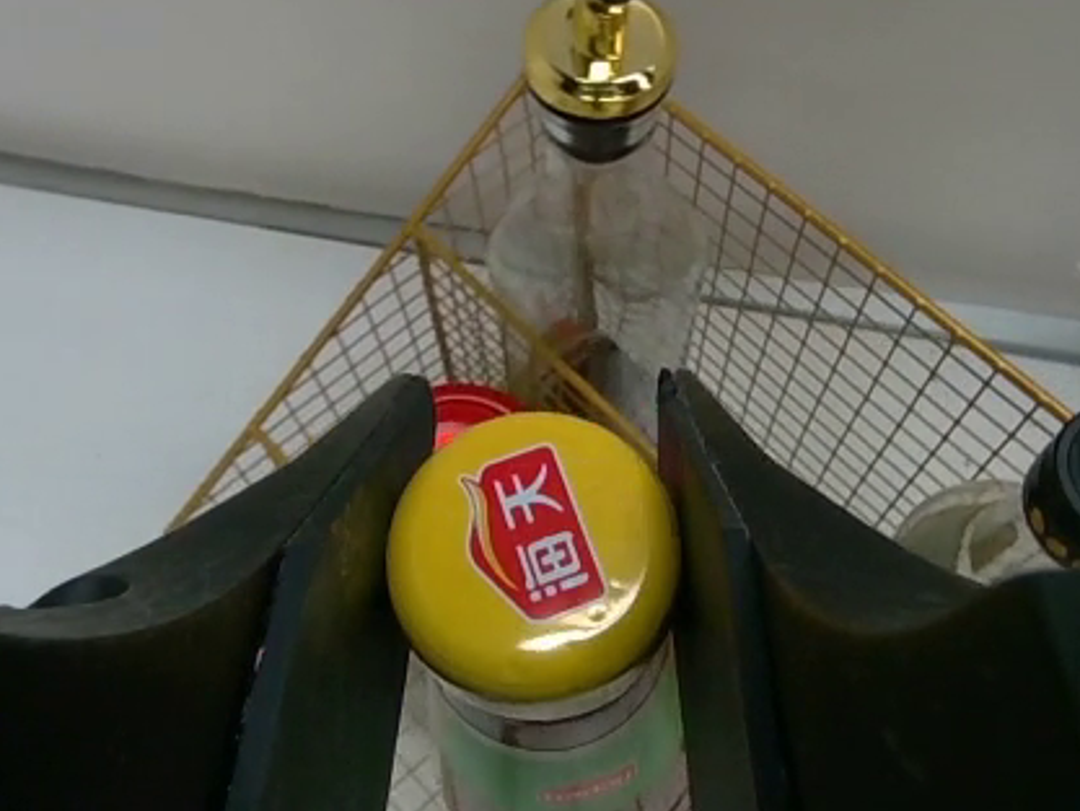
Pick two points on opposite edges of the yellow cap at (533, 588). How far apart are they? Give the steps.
True span ≈ 3.0 cm
Endpoints: (533, 413), (533, 700)
Span in pixels = 700 − 413 = 287 px
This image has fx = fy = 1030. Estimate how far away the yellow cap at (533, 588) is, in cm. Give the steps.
Depth = focal length × true span ÷ span in pixels = 1030 × 3.0 ÷ 287 = 10.8 cm
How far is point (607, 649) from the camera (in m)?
0.104
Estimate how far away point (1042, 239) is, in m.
0.498
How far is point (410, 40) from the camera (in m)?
0.465
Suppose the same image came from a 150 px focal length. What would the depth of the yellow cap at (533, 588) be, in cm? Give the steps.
Depth = focal length × true span ÷ span in pixels = 150 × 3.0 ÷ 287 = 1.6 cm
